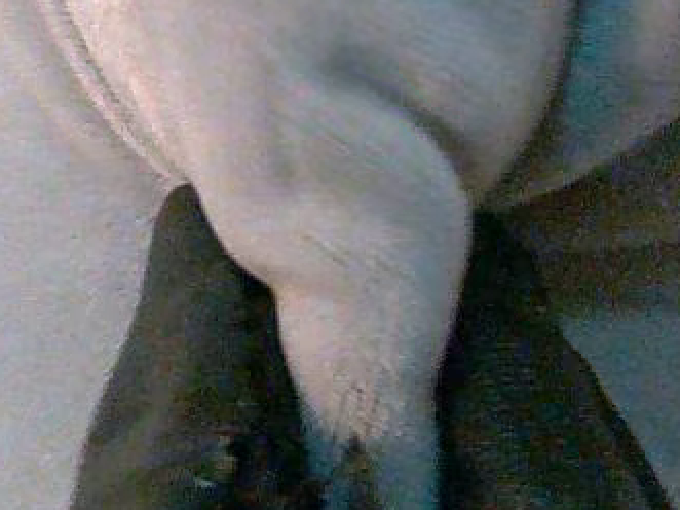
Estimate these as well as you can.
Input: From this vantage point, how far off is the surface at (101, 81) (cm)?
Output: 8.2 centimeters
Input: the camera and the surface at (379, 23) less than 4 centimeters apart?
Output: No
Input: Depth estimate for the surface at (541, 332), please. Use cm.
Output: 6.6 centimeters
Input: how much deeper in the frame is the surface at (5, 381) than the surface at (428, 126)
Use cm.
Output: 3.9 centimeters
